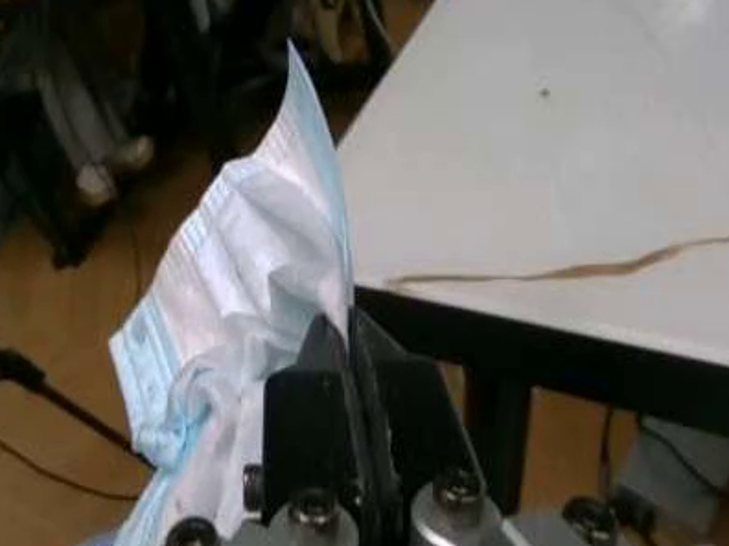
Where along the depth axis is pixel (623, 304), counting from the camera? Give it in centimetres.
About 25.2 centimetres.
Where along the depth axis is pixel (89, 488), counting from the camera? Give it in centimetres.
About 132.4 centimetres.
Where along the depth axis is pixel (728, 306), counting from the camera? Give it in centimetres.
About 23.9 centimetres.
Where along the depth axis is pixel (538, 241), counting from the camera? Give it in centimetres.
About 28.4 centimetres.
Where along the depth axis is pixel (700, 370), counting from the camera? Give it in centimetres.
About 23.6 centimetres.
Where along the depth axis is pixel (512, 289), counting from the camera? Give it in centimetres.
About 27.2 centimetres.
